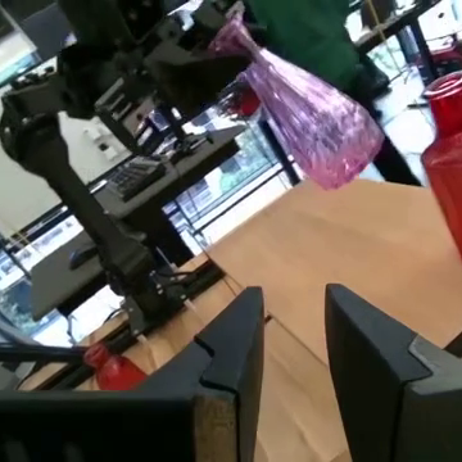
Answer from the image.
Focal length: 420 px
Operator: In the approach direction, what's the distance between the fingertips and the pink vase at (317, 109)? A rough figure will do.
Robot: 23 centimetres
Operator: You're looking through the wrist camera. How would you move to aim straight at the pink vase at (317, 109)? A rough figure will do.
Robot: 4 centimetres right and 3 centimetres up
